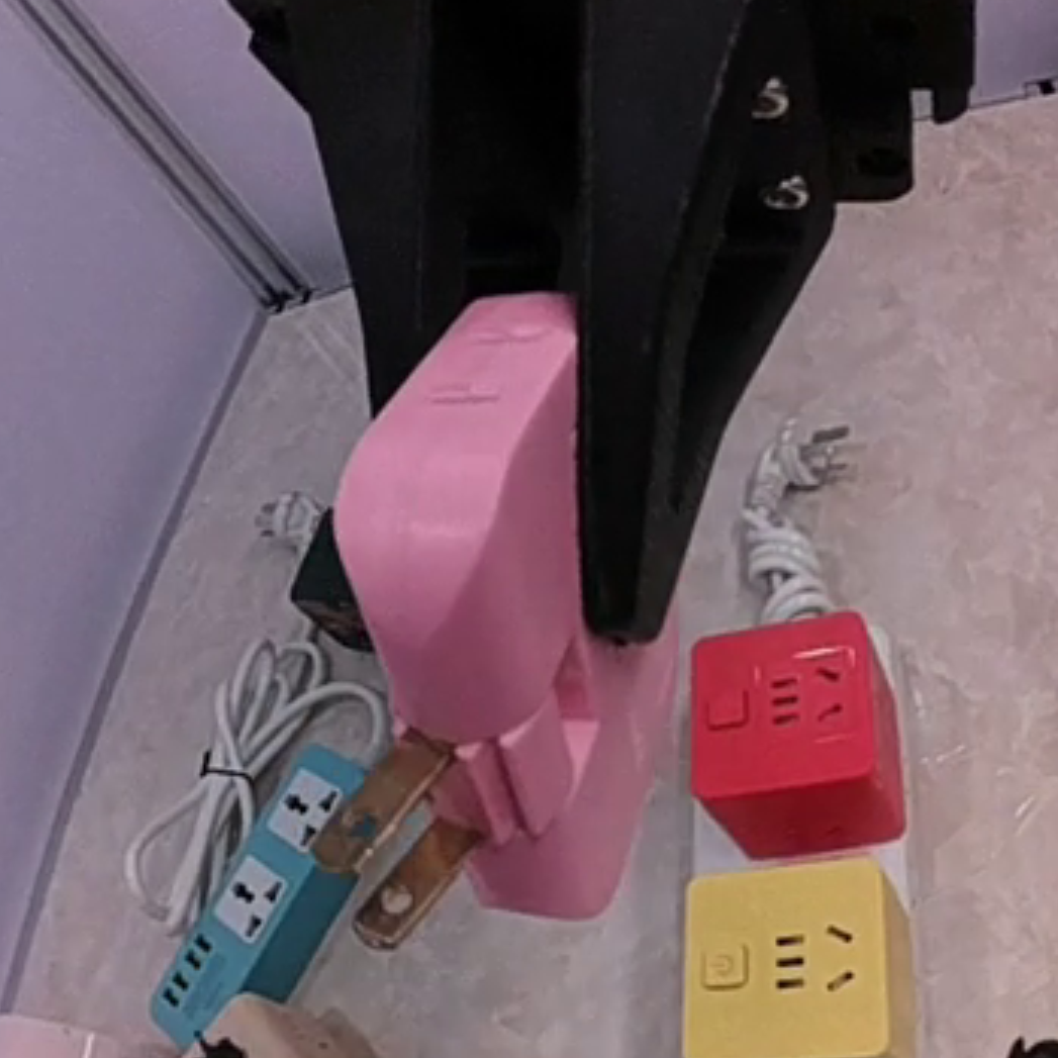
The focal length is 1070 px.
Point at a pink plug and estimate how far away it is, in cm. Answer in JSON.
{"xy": [462, 483], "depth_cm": 8.8}
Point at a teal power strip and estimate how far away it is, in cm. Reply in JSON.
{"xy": [280, 901], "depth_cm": 45.4}
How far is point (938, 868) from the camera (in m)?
0.370
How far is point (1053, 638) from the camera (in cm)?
39.8
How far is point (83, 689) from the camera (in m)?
0.674
